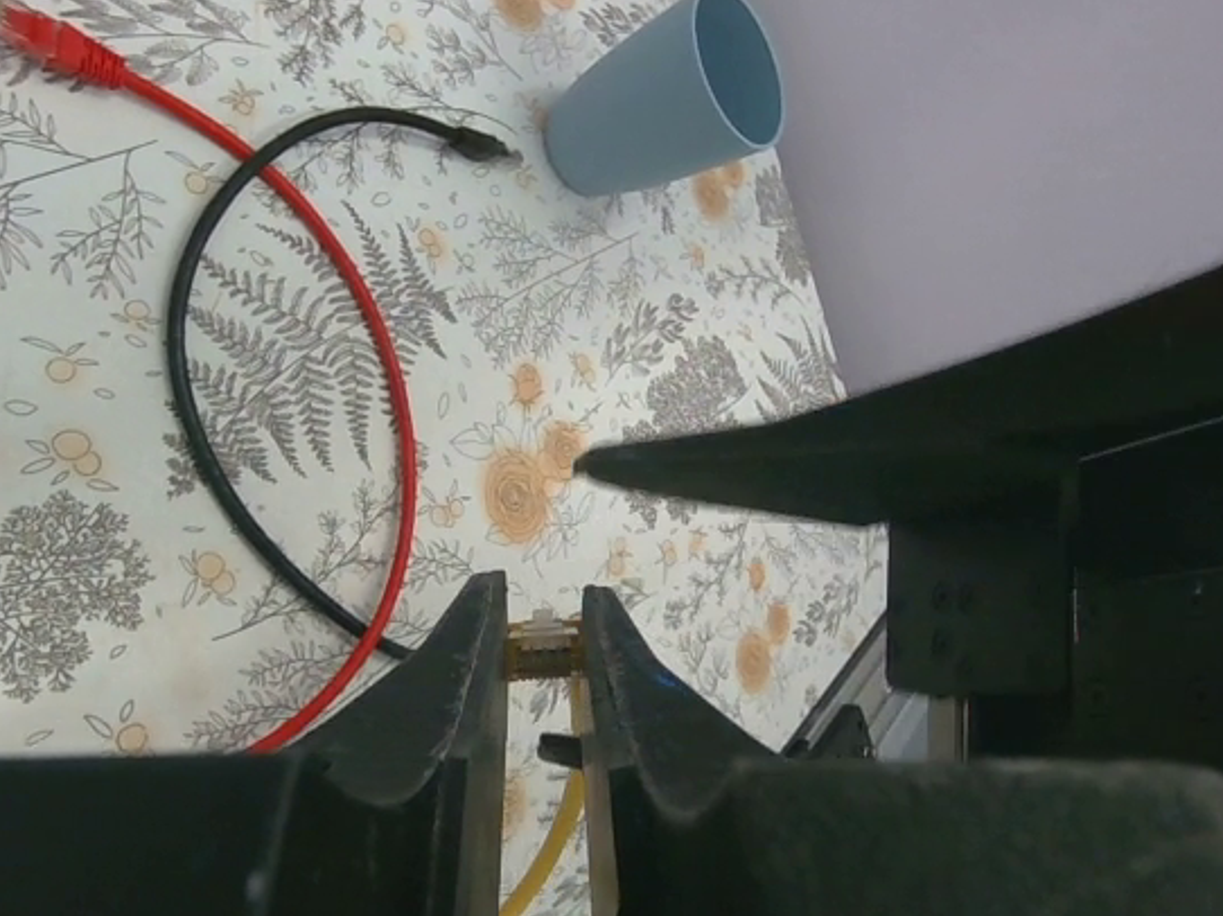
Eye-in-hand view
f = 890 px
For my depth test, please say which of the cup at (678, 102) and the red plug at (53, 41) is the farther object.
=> the cup
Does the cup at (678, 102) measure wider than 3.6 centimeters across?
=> yes
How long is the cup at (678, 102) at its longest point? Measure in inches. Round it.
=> I'd say 5 inches.
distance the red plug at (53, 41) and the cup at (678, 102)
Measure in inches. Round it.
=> It's about 10 inches.
